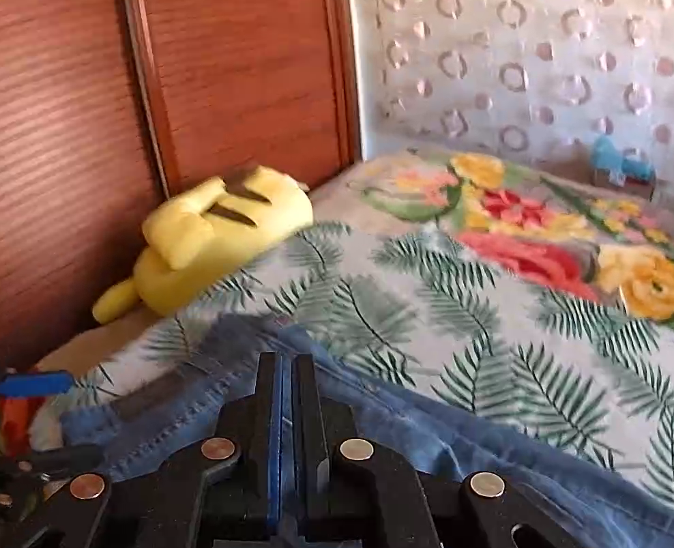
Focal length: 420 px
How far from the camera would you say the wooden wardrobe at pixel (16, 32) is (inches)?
20.2 inches
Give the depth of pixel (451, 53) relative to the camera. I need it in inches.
72.3 inches
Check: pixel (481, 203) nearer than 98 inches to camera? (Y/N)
Y
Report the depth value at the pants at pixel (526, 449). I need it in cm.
26.6 centimetres
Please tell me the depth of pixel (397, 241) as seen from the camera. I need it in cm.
53.4 centimetres
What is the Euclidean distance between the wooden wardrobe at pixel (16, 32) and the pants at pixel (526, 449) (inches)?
36.7 inches
